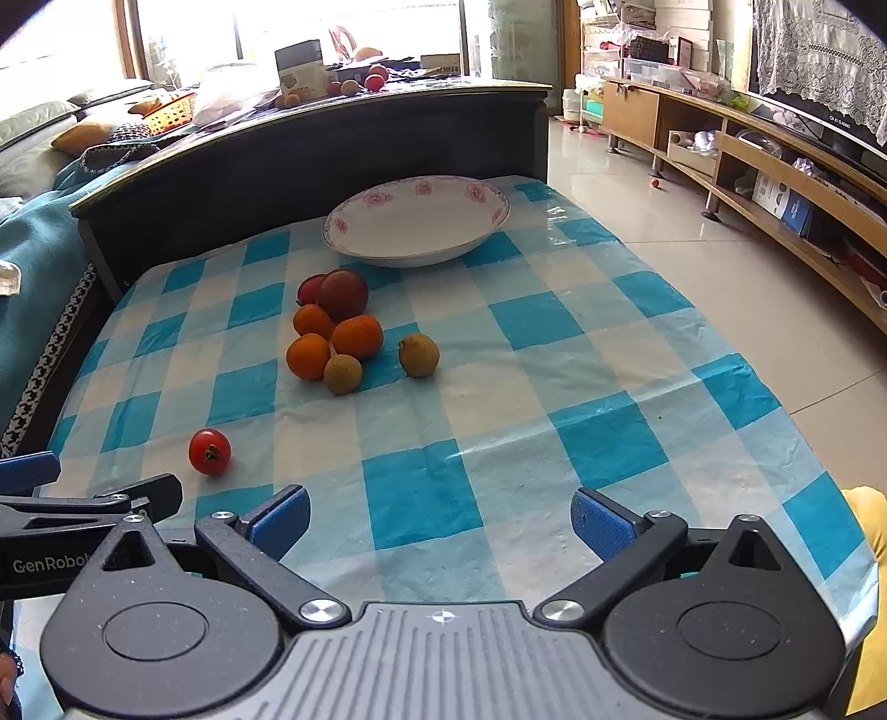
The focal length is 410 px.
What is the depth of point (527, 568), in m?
0.170
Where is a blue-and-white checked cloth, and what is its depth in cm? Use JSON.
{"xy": [580, 371], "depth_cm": 24.4}
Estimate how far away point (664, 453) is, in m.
0.199
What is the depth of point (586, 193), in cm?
122.4
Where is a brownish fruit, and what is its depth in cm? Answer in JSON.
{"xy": [417, 351], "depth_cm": 24.5}
